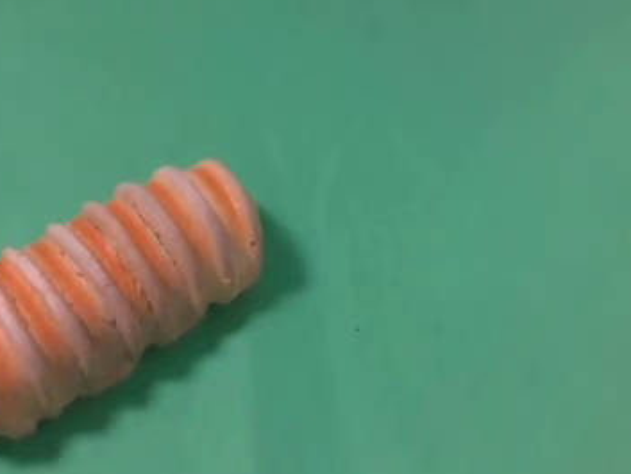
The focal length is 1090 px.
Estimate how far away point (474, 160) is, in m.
0.472
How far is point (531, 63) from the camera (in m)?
0.509
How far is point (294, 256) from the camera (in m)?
0.443
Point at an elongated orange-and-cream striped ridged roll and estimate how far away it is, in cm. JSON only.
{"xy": [81, 301], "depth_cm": 37.6}
